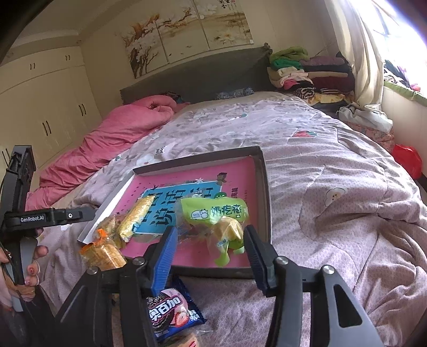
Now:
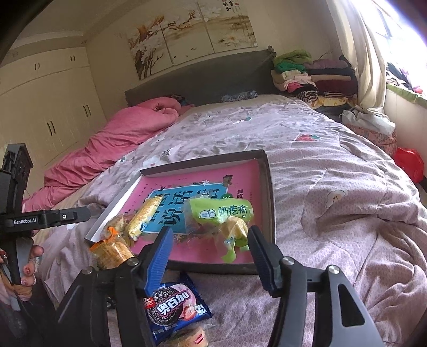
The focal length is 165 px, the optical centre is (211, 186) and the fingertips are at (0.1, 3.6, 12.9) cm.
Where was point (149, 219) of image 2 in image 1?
[140, 219]
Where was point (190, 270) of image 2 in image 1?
[182, 274]
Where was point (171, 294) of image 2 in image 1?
[162, 299]
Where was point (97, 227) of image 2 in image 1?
[89, 228]
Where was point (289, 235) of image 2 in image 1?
[286, 235]
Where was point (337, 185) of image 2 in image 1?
[336, 182]
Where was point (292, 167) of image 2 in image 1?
[288, 164]
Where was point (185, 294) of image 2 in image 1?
[176, 299]
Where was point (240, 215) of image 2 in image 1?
[234, 215]
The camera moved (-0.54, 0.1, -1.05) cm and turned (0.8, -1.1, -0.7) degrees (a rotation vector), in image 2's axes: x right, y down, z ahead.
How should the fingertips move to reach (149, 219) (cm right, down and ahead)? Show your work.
In image 1: (140, 219)
Lens distortion: small
Without the rotation = (140, 219) rotated by (-0.8, 1.1, 0.7) degrees = (143, 220)
Parallax in x = 143 - 149 = -6 px, too small to triangulate
Estimated depth ≈ 25.3 cm
Right of the camera ≈ -10.3 cm
Down from the camera ≈ 5.3 cm
Offset = (right, down, depth) - fingertips = (-10.3, 5.3, 25.3) - (0.1, 3.6, 12.9) = (-10.4, 1.7, 12.4) cm
Is that point where the fingertips would close? no
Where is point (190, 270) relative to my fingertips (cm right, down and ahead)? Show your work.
In image 1: (182, 274)
Lens distortion: too large to triangulate
Estimated depth ≈ 15.8 cm
Right of the camera ≈ -2.3 cm
Down from the camera ≈ 9.0 cm
Offset = (right, down, depth) - fingertips = (-2.3, 9.0, 15.8) - (0.1, 3.6, 12.9) = (-2.4, 5.4, 2.9) cm
Is that point where the fingertips would close? no
